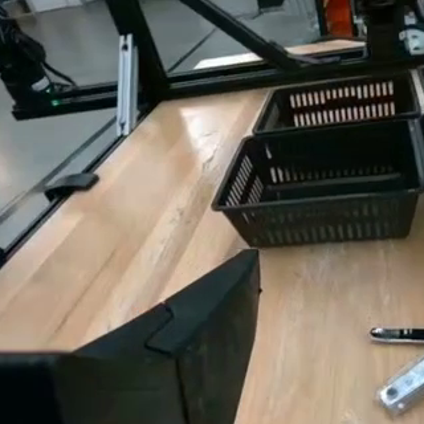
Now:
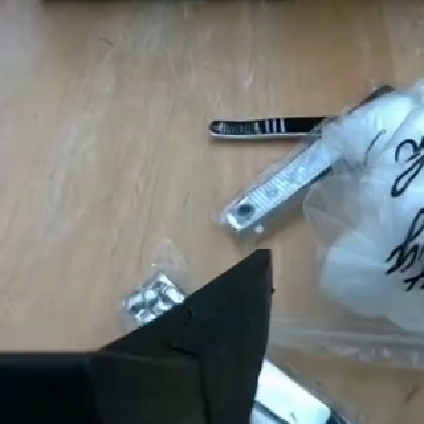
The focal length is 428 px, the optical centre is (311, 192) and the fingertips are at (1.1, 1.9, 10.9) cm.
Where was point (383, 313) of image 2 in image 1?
out of view
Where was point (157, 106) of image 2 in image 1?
[331, 318]
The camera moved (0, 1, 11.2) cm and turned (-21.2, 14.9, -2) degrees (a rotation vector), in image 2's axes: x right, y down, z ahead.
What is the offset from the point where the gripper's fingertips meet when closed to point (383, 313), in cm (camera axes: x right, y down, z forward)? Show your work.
Same point in image 1: out of view, so can't triangulate
Depth ≈ 11.2 cm
Right of the camera = (x - centre x) * depth / focal length = (383 - 311) * 11.2 / 428 = 1.9 cm
Down from the camera = (y - centre y) * depth / focal length = (313 - 192) * 11.2 / 428 = 3.2 cm
Offset = (right, down, depth) - fingertips = (1.9, 3.2, 11.2) - (1.1, 1.9, 10.9) = (0.8, 1.3, 0.3) cm
Between the fingers? maybe
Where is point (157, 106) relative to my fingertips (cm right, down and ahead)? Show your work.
Same point in image 1: (331, 318)
Lens distortion: small
With the camera's turn undone = (331, 318) rotated by (21.2, -14.9, 2) degrees = (217, 155)
Shift in x = 217 - 157 = 60 px
Pixels from centre = 217 - 311 = -94 px
Depth = (focal length * move right - pixels from centre * move ahead) / shift = (428 * 0 - (-94) * 11.2) / 60 = (0 - (-1052.8)) / 60 = 1052.8 / 60 = 17.5 cm
Right of the camera = (x - centre x) * depth / focal length = (157 - 311) * 17.5 / 428 = -6.3 cm
Down from the camera = (y - centre y) * depth / focal length = (106 - 192) * 17.5 / 428 = -3.5 cm
Offset = (right, down, depth) - fingertips = (-6.3, -3.5, 17.5) - (1.1, 1.9, 10.9) = (-7.4, -5.4, 6.6) cm
Between the fingers? no
